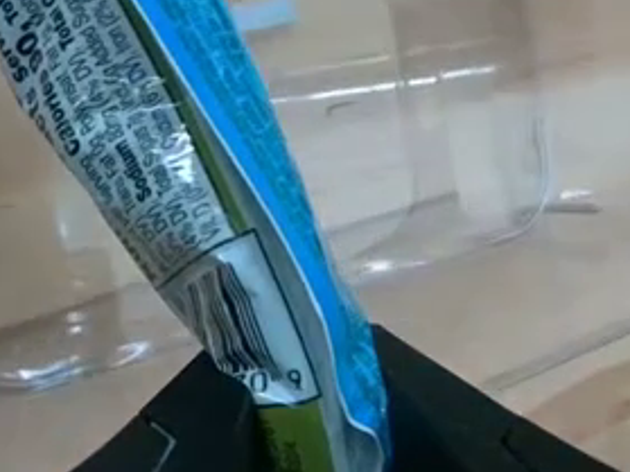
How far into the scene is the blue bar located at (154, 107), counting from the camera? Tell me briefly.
Roughly 7.7 cm from the viewpoint.
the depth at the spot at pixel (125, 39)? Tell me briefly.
Somewhere near 7.7 cm.
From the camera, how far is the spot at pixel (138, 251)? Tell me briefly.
8.1 cm.
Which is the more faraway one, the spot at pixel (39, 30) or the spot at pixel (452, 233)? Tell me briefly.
The spot at pixel (452, 233) is further.
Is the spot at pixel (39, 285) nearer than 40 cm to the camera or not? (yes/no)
yes
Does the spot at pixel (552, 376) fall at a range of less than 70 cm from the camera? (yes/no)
yes
